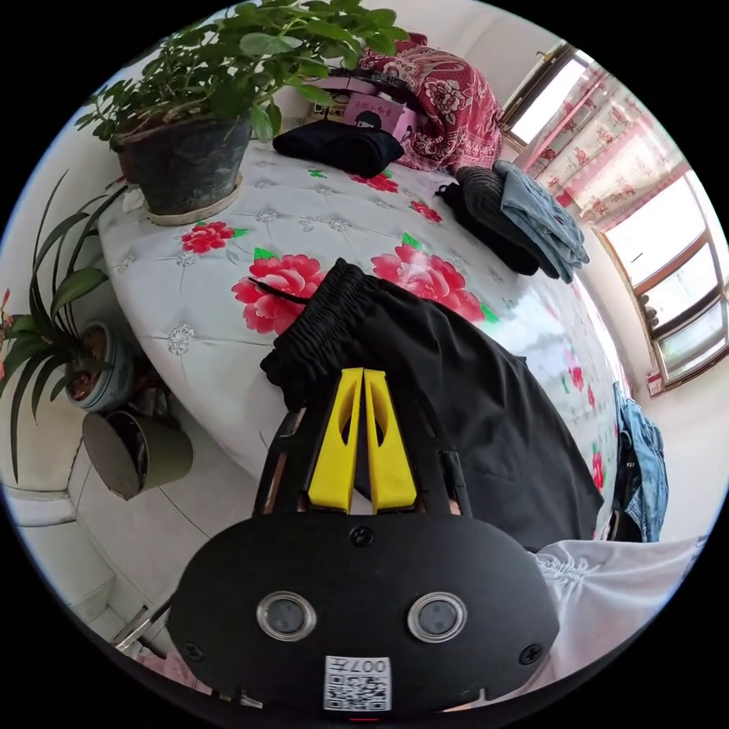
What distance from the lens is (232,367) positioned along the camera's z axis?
18.4 cm

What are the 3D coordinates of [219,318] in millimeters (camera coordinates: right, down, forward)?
(-157, -54, 193)

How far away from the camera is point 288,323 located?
0.713 ft

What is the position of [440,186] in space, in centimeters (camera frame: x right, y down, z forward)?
(24.1, -59.3, 51.4)

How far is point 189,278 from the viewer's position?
0.631 ft

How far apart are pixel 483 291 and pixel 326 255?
0.306 metres

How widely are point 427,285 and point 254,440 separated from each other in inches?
12.33

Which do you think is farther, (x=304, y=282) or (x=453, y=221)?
(x=453, y=221)

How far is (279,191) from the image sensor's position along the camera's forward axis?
0.296m

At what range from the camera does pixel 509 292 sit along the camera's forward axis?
1.387ft

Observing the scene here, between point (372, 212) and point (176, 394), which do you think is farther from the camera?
point (372, 212)

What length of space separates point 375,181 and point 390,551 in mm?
627

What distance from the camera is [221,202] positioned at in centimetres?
22.5

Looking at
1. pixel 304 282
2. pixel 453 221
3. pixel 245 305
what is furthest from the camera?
pixel 453 221

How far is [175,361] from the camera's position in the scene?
0.166m

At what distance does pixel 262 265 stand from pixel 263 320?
0.087 m

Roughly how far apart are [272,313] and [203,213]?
233 millimetres

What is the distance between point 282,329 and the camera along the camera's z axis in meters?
0.213

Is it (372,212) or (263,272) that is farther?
(372,212)

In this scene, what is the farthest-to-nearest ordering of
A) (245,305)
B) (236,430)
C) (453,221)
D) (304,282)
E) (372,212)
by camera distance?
(453,221) > (372,212) > (304,282) > (245,305) > (236,430)

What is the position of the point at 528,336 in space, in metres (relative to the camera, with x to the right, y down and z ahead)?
(0.362, -0.074, 0.391)

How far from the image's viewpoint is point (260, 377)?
7.50 inches

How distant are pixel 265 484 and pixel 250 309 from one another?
202 mm
